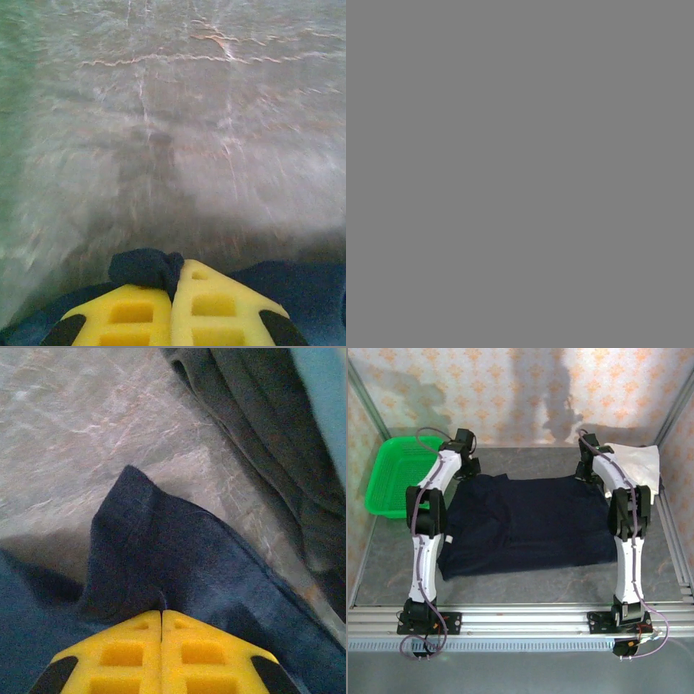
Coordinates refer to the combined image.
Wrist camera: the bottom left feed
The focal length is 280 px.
the navy cloth seen at [138, 557] left/right from fingers (mm; positive means left): +11
the navy cloth seen at [138, 557] distance along gripper axis (mm): 38
